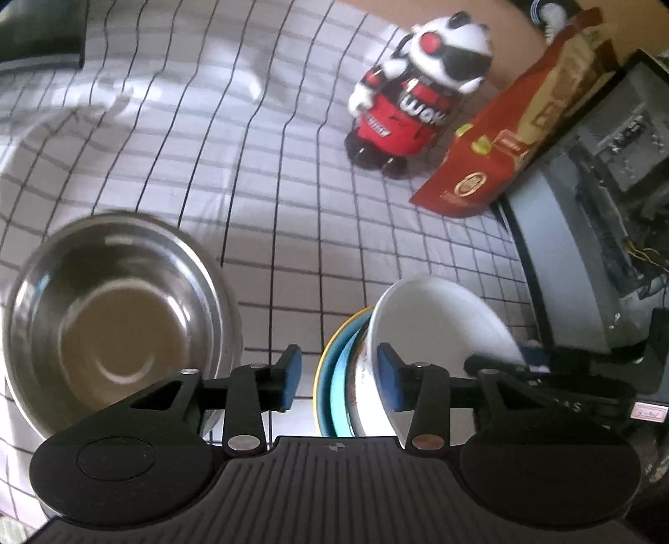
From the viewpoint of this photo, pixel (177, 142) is 30.2cm away.
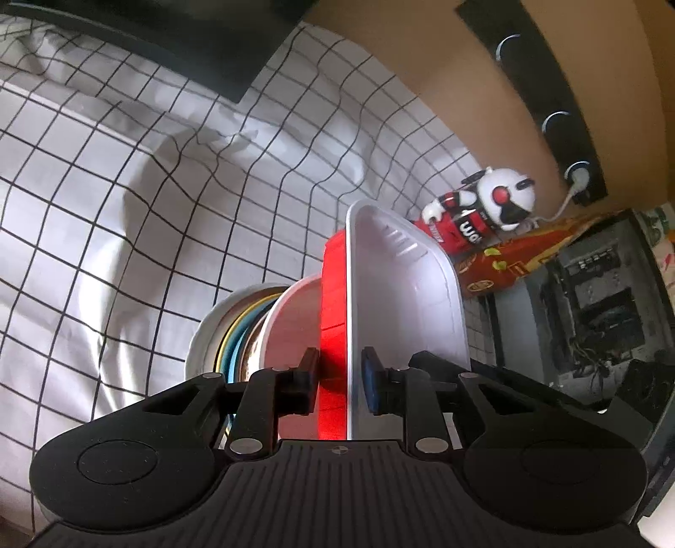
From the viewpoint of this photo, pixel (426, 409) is 7.3cm away.
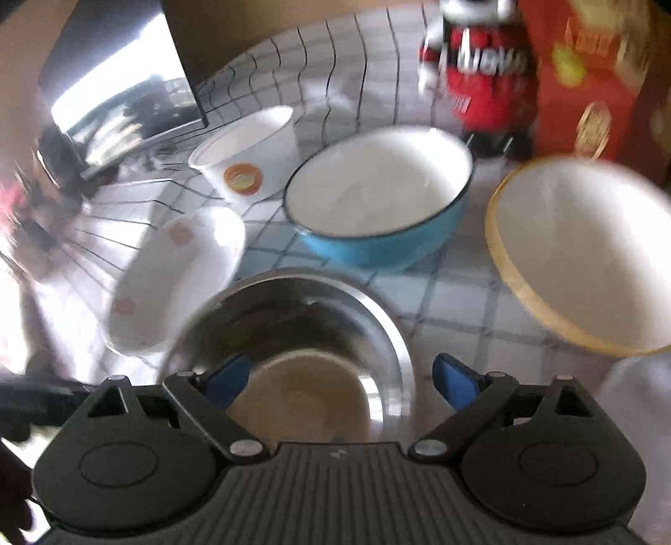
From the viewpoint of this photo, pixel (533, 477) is 4.2cm away.
